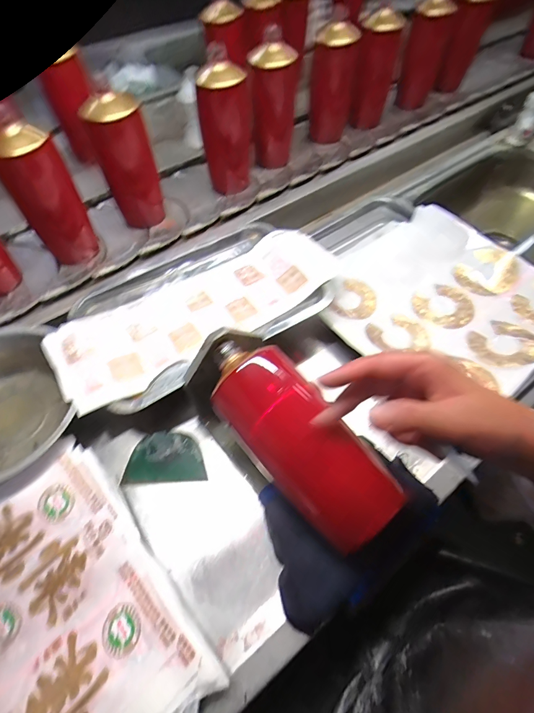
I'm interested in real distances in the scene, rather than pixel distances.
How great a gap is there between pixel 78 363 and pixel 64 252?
227 millimetres

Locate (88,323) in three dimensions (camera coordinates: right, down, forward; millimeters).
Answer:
(-228, -41, 465)

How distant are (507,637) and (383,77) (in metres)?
0.841

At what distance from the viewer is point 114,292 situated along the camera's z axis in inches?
19.76

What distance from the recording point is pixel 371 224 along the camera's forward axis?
668 mm

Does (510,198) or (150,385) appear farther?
(510,198)

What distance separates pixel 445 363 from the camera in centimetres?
26.2

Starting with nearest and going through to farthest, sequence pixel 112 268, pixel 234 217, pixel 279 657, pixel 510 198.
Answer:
pixel 279 657
pixel 112 268
pixel 234 217
pixel 510 198

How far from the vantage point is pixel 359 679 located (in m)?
0.314

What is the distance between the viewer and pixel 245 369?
1.087ft

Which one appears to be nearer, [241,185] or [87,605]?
[87,605]

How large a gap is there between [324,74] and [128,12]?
0.839 metres

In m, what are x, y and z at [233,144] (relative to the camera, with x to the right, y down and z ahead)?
(-0.056, -0.348, 0.600)

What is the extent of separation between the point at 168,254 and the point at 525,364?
51.2cm

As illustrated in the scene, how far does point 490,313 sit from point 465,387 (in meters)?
0.333

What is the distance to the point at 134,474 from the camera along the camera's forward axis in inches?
15.96

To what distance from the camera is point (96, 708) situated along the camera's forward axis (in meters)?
0.290

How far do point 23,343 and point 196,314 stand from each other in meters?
0.221

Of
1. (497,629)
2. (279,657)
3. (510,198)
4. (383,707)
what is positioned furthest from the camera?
(510,198)

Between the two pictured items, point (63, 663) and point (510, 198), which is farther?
point (510, 198)

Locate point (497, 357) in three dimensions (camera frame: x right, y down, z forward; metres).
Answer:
(0.300, 0.001, 0.475)

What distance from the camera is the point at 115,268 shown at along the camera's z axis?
56.1 centimetres

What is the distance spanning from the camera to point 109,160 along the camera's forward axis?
1.758ft
